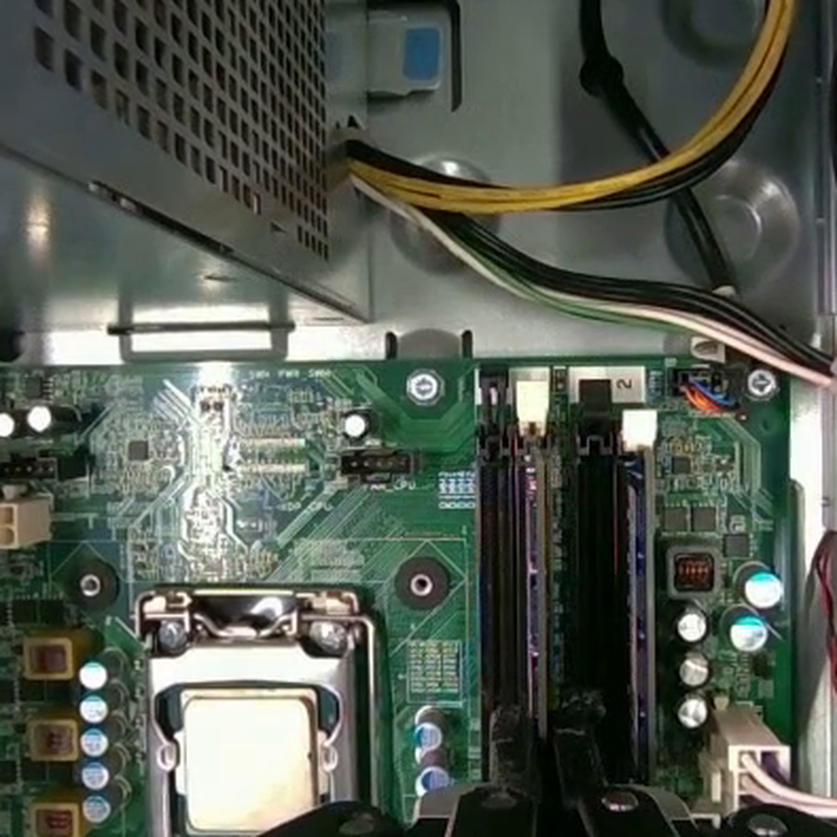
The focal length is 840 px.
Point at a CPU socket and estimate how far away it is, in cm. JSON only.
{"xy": [263, 674], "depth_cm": 18.1}
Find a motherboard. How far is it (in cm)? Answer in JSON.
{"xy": [145, 611], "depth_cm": 18.5}
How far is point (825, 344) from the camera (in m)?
0.186
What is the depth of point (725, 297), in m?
0.178
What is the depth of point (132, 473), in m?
0.188
